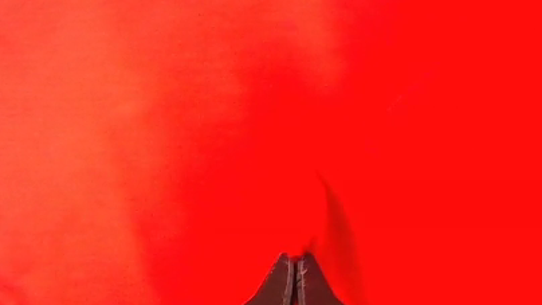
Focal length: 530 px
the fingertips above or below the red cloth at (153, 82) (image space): below
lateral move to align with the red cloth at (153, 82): left 0.059 m
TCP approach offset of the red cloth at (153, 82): 0.091 m
